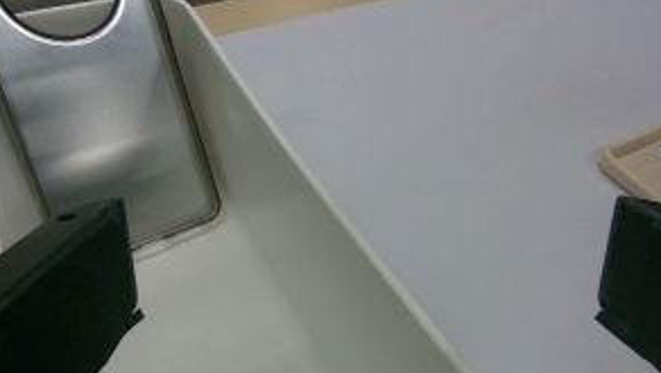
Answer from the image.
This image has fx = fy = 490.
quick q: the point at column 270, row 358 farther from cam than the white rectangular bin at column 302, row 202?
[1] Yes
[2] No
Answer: [1] Yes
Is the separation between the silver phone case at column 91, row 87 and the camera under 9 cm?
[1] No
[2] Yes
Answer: [1] No
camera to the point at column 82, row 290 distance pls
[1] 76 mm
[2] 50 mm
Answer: [1] 76 mm
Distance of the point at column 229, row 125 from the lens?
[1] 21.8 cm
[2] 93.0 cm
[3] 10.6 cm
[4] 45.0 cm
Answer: [1] 21.8 cm
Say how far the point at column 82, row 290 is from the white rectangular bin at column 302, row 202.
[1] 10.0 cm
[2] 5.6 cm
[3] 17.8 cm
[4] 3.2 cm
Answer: [1] 10.0 cm
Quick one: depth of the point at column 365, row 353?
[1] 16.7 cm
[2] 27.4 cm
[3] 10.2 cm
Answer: [1] 16.7 cm
